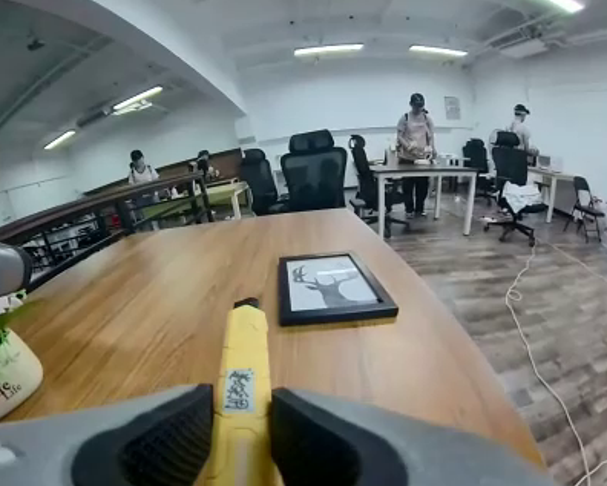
The yellow utility knife near [238, 410] is at a depth of 0.09 metres.
Measured from the camera, pixel [186, 422] is 0.06 metres away.
A straight line from pixel [314, 227] to the yellow utility knife near [238, 410] would be 0.64 metres long.
The camera is separated from pixel [314, 227] by 0.72 metres.
Between pixel [219, 121] and pixel [290, 298], the one that comes first in depth is pixel [290, 298].
Given pixel [431, 233] and pixel [98, 166], the farther one from the lens is pixel [98, 166].
